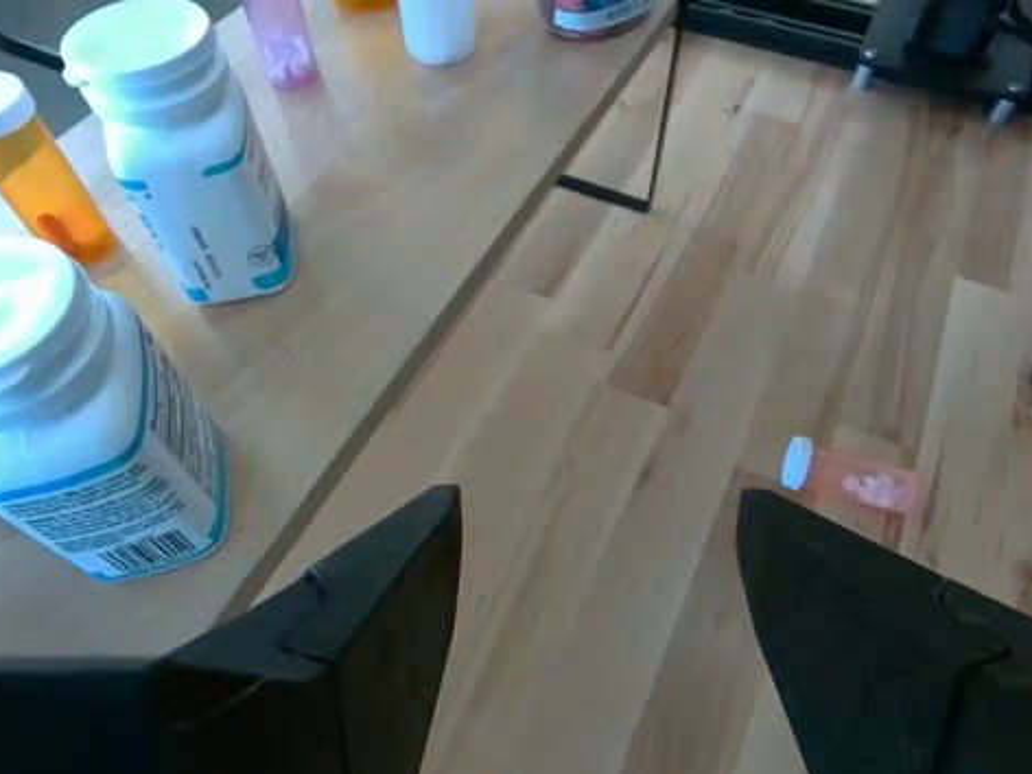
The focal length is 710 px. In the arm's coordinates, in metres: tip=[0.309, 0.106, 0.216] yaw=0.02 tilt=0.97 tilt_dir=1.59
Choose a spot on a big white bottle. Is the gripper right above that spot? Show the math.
Big white bottle: pixel (31, 405)
Where the gripper would land: (579, 765)
Offset right in the picture ≈ -0.113 m
Offset up in the picture ≈ 0.033 m
Picture right, in the arm's axes = (cos(yaw), sin(yaw)) = (cos(0.02), sin(0.02)) = (1.000, 0.020)
Picture up, in the arm's axes = (-sin(yaw), cos(yaw)) = (-0.020, 1.000)
Move = offset right · picture right + offset up · picture up = -0.113 · (1.000, 0.020) + 0.033 · (-0.020, 1.000) = (-0.114, 0.031) m
New position = tip + move = (0.309, 0.106) + (-0.114, 0.031) = (0.195, 0.137) m
Length of the move = √((-0.114)² + 0.031²) = 0.118 m
Lined up (within 0.02 m)? 0.118 ≥ 0.02, so no
